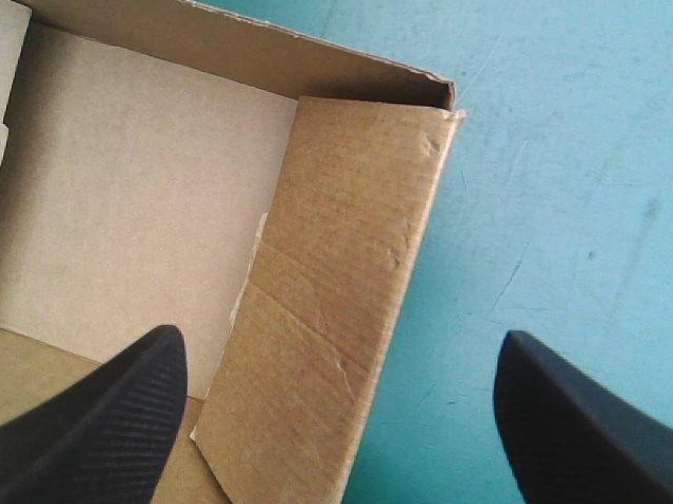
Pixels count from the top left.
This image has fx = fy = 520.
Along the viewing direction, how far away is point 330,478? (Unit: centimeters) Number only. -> 17.9
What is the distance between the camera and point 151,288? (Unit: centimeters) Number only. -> 29.8
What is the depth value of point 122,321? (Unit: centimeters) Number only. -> 30.1
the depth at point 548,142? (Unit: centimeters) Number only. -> 27.2
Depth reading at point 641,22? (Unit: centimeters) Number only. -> 26.2
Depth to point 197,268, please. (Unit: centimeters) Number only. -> 29.5
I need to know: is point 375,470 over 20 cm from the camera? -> Yes
